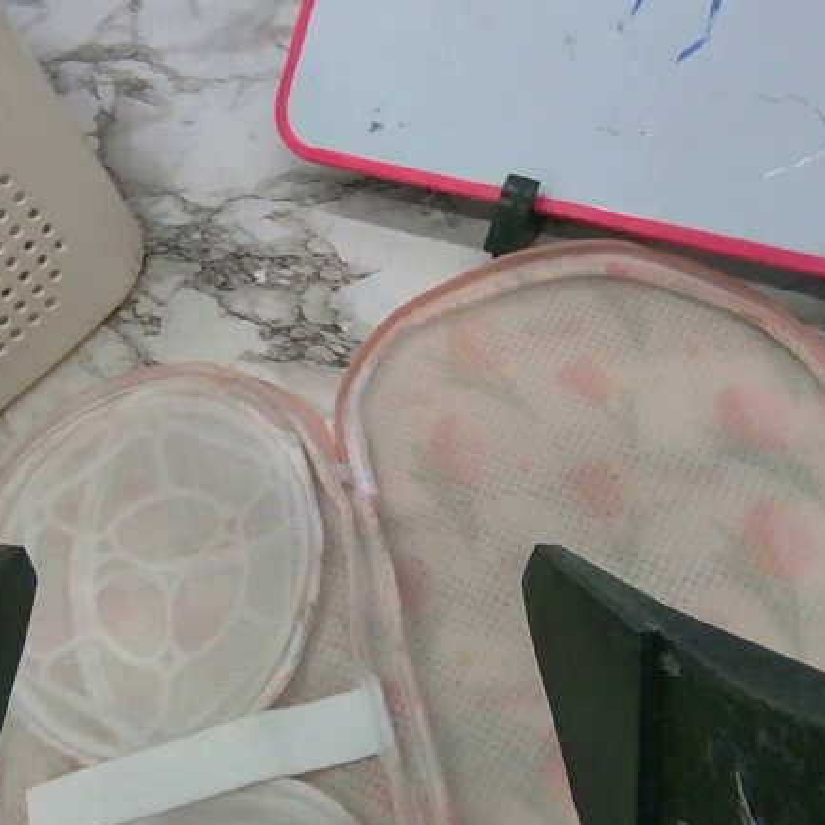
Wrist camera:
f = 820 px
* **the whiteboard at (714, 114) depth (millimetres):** 293
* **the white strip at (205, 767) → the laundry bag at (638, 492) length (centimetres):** 18.7
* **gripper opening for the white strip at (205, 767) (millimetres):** 23
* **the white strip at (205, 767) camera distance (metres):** 0.299
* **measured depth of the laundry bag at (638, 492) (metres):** 0.297
